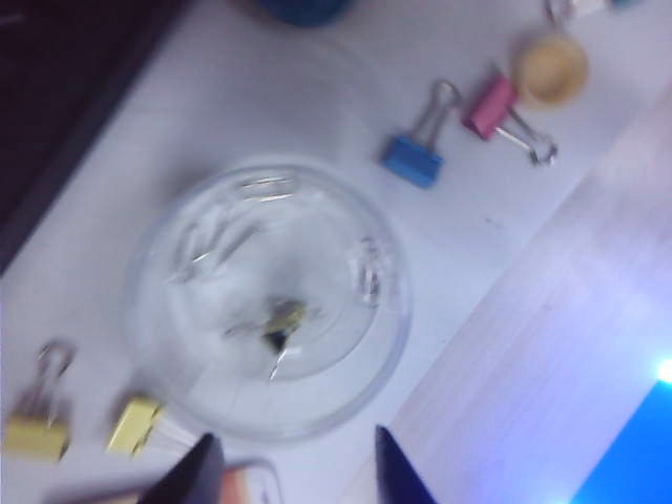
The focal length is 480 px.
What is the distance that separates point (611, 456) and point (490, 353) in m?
0.108

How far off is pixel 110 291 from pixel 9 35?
0.112 meters

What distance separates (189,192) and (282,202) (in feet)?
0.141

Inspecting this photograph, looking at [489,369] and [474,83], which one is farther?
[489,369]

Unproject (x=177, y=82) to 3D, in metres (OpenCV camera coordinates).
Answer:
(-0.076, -0.078, 0.217)

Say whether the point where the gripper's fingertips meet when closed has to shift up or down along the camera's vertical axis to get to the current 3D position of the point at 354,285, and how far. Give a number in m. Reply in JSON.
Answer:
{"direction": "up", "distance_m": 0.022}

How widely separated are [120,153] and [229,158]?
0.159ft

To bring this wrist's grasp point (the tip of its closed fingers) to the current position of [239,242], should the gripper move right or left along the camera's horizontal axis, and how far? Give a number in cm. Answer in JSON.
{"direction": "left", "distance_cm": 4.0}

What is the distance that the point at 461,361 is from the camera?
30.1 cm

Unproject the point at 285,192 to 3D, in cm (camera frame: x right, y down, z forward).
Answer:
(-2.8, -2.9, 22.5)

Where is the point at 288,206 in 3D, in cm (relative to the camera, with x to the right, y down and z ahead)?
(-2.7, -2.2, 22.6)

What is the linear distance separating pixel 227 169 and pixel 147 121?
0.041 metres

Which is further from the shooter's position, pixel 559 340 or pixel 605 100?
pixel 559 340

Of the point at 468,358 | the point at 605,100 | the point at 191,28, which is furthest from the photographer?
the point at 468,358

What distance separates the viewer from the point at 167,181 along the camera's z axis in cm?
22.0

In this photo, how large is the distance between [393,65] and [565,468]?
0.275 metres

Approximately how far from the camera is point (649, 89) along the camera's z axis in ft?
0.788

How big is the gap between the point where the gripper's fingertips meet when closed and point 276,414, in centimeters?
14.5

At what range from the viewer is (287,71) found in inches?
8.73

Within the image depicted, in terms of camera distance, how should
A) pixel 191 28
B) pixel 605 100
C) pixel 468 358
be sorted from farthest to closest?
pixel 468 358 > pixel 605 100 > pixel 191 28

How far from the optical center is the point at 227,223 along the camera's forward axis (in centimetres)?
22.3

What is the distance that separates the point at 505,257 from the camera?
0.239m

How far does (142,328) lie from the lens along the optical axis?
0.223 meters

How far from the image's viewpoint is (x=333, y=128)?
0.226 m

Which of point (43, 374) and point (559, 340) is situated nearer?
point (43, 374)

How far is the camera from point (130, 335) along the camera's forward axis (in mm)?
223

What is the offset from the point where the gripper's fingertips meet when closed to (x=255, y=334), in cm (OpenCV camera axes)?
(-3.3, 0.1, 13.2)
